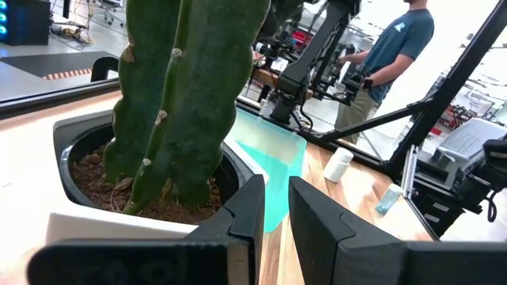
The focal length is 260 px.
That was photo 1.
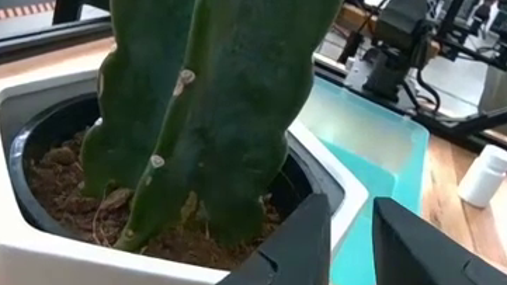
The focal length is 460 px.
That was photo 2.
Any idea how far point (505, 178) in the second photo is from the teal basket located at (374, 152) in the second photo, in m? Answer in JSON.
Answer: {"estimate_m": 0.242}
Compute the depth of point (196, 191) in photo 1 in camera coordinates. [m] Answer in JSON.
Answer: {"estimate_m": 0.171}
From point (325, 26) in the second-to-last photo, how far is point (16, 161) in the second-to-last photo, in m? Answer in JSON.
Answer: {"estimate_m": 0.708}
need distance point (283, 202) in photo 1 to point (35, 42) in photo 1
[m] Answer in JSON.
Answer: {"estimate_m": 3.620}
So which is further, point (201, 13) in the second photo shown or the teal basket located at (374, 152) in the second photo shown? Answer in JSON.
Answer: {"estimate": "teal basket located at (374, 152) in the second photo shown"}
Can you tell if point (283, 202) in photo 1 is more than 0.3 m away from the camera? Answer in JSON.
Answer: {"estimate": true}
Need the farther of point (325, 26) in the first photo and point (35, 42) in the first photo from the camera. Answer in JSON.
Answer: {"estimate": "point (35, 42) in the first photo"}
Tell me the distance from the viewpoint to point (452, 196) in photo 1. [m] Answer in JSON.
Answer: {"estimate_m": 0.736}
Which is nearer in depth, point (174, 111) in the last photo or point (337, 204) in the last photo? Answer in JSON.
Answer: {"estimate": "point (174, 111) in the last photo"}
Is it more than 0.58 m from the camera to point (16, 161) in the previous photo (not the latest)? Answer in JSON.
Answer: {"estimate": false}
